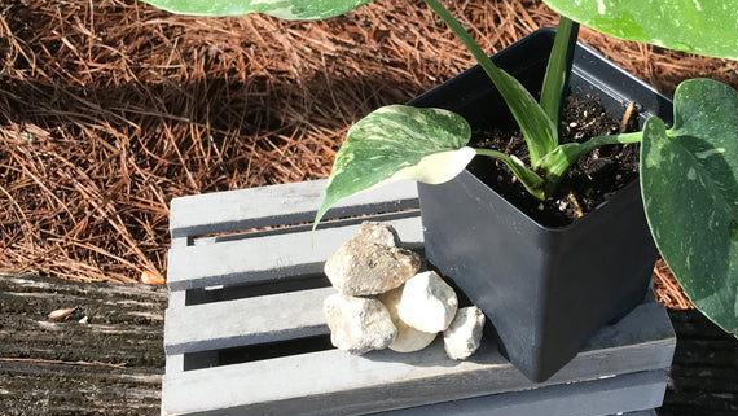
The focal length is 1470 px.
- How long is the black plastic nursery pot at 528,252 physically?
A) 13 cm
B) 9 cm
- A
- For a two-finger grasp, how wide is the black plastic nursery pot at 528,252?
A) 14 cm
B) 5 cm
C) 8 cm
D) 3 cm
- C
